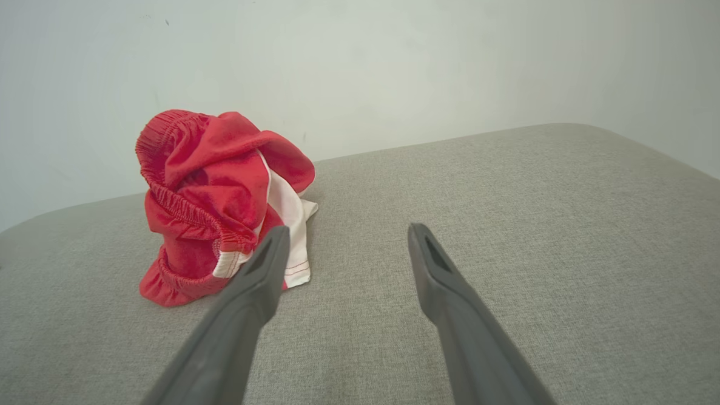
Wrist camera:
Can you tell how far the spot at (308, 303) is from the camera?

214 millimetres

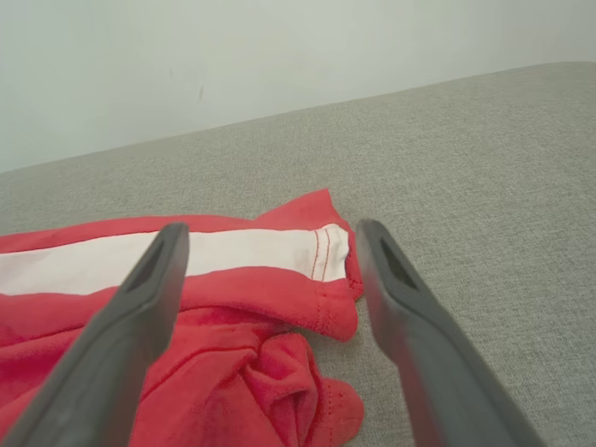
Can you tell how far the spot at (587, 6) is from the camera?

576 millimetres

